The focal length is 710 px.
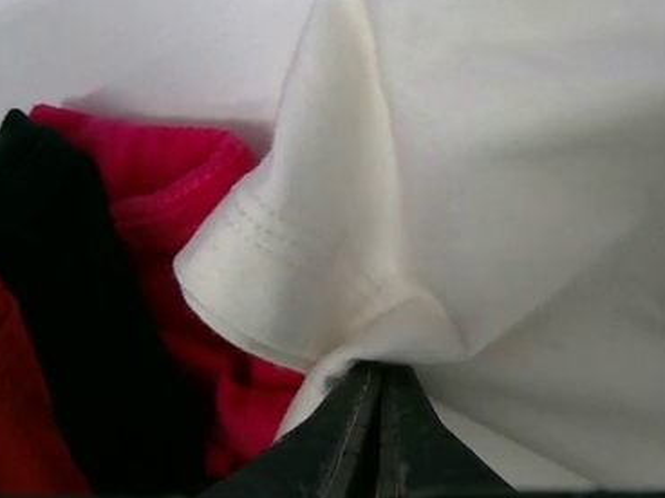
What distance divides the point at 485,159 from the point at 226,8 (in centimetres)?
6.1

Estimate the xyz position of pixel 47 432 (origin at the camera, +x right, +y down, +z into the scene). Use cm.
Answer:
(-4.6, 3.0, 11.8)

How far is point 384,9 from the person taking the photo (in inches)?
4.79

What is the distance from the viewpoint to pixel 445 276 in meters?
0.131

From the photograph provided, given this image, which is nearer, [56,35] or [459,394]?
[459,394]

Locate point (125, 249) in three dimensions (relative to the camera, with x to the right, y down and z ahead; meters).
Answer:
(-0.042, 0.000, 0.150)

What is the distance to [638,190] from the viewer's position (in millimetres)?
112

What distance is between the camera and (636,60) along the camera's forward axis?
10.6 cm

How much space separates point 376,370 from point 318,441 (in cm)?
3.8

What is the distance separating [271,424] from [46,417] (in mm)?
44

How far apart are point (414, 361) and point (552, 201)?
0.130 ft

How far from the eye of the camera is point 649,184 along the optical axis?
111 millimetres

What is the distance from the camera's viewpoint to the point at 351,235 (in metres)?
0.134

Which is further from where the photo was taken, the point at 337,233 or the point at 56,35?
the point at 56,35

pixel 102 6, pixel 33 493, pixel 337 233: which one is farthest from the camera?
pixel 102 6

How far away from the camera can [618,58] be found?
10.7cm

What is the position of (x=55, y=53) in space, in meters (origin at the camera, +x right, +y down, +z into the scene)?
(-0.063, -0.045, 0.172)

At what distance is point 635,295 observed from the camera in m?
0.118

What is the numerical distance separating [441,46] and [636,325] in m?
0.059

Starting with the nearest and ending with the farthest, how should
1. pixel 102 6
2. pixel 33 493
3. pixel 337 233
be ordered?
pixel 33 493, pixel 337 233, pixel 102 6

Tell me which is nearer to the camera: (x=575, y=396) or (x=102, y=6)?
(x=575, y=396)

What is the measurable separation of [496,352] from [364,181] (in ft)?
0.133

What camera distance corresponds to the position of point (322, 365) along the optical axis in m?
0.137
